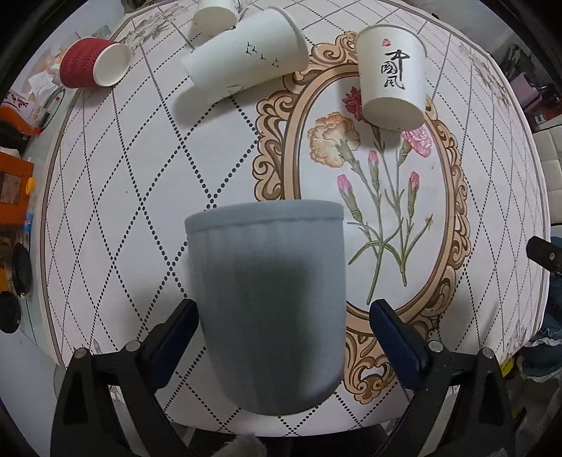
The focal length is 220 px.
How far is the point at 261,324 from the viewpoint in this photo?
7.8 centimetres

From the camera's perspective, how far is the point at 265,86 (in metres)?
0.160

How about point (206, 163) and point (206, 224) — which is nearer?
point (206, 224)

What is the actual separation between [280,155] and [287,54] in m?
0.083

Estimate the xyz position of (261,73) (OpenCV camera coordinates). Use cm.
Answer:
(-1.6, -12.6, 13.0)

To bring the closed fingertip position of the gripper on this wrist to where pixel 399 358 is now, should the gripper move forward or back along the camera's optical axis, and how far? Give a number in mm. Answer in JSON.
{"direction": "back", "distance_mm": 60}

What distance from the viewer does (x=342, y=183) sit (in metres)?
0.158

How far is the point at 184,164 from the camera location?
0.515 feet

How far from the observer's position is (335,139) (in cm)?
15.9

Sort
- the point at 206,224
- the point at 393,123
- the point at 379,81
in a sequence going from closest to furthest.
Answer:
the point at 206,224 < the point at 379,81 < the point at 393,123

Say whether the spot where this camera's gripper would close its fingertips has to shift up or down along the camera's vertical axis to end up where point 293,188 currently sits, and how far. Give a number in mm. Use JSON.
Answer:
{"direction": "up", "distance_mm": 72}

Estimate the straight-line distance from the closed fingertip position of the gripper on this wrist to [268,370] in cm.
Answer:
5.6

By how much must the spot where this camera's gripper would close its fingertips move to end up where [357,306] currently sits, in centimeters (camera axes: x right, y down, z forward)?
(5.8, 1.8, 2.4)

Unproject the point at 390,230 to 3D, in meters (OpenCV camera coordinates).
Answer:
(0.086, -0.007, 0.157)

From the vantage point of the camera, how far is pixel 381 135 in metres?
0.160

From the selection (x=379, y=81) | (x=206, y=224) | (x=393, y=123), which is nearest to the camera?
(x=206, y=224)

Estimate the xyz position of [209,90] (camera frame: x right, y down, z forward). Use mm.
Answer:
(-55, -112, 128)

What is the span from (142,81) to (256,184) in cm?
20.3

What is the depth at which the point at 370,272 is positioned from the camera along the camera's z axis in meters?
0.155

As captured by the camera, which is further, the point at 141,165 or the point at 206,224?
the point at 141,165

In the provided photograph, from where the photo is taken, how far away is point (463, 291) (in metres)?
0.156

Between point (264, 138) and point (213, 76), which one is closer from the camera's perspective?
point (213, 76)

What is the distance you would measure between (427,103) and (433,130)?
0.129 ft

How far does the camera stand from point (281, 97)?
0.526 feet

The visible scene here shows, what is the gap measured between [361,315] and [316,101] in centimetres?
18.4

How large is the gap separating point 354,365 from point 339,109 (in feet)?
0.727

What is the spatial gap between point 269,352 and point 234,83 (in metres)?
0.175
